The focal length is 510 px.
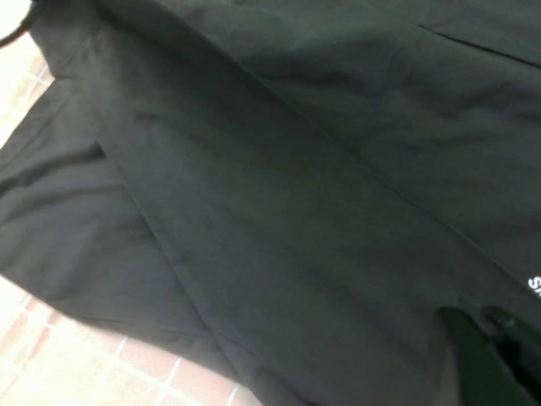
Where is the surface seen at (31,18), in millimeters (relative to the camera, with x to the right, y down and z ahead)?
(-260, -202, 571)

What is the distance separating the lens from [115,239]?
42.6 centimetres

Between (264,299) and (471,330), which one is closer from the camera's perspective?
(471,330)

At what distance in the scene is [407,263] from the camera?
352mm

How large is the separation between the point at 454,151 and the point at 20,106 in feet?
1.440

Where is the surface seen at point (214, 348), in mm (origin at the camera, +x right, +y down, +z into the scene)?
(-40, 104, 365)

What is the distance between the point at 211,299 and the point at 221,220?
0.062 metres

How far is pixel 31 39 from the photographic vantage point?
591 mm

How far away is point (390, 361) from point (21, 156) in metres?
0.383

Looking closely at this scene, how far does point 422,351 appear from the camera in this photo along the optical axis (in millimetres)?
328

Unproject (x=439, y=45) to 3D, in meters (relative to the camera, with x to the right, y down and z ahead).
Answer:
(0.129, -0.120, 0.392)

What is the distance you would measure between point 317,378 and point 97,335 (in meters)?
0.178

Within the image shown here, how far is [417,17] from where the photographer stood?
41.1 cm

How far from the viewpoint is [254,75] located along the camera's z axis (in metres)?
0.443

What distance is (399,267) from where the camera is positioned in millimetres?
352

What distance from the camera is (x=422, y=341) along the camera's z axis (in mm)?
330

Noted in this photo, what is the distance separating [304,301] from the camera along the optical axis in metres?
0.356

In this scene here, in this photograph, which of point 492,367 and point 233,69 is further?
point 233,69

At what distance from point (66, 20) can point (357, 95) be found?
0.331 metres

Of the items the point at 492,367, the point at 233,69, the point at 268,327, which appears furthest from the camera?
the point at 233,69

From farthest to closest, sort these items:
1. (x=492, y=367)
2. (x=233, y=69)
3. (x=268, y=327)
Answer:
1. (x=233, y=69)
2. (x=268, y=327)
3. (x=492, y=367)

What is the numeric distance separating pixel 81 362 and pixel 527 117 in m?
0.379

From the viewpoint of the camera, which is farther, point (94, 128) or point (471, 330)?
point (94, 128)
